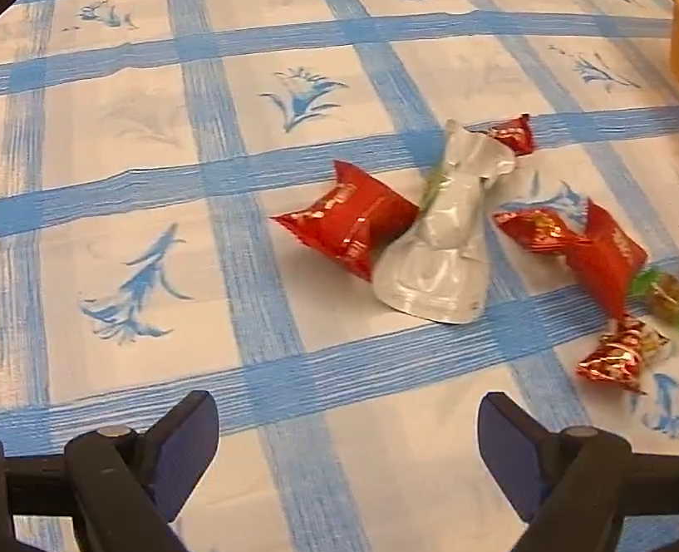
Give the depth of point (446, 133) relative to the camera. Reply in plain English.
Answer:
Its depth is about 0.324 m.
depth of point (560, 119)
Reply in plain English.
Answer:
It's roughly 0.372 m from the lens.
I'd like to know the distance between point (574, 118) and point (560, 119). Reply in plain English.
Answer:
approx 0.012 m
